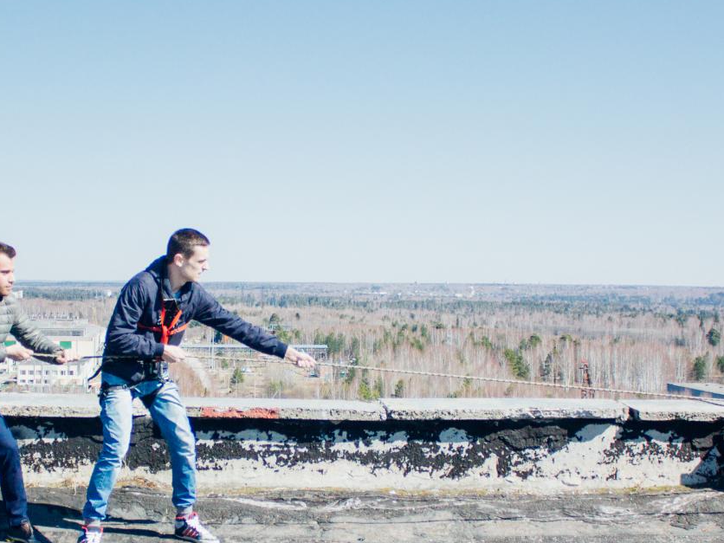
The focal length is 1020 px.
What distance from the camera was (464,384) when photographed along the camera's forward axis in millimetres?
59266

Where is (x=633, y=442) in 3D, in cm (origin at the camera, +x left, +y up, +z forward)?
(-170, -110, 655)

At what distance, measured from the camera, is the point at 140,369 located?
5053 millimetres

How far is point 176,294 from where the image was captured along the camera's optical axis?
522 centimetres

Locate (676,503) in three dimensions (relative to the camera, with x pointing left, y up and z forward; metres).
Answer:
(-1.91, -1.43, 6.33)

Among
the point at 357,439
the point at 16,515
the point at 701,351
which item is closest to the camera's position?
the point at 16,515

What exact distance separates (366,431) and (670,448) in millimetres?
1972

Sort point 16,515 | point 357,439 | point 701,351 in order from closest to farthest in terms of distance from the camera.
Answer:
1. point 16,515
2. point 357,439
3. point 701,351

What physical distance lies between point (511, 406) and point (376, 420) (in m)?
0.89

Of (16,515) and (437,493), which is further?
(437,493)

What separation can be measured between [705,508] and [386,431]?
1979 mm

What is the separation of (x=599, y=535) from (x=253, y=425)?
2083 millimetres

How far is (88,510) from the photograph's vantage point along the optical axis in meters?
4.80

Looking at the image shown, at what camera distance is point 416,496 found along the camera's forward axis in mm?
6170

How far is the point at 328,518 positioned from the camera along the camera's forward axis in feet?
18.7

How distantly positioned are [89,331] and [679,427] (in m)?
35.4

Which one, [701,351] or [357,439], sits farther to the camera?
[701,351]

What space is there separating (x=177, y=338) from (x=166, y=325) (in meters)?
0.14

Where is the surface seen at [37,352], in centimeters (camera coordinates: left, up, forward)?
(160, -40, 490)

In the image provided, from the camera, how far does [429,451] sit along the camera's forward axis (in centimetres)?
629

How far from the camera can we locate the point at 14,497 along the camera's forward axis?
502cm

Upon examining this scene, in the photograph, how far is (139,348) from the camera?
493 cm
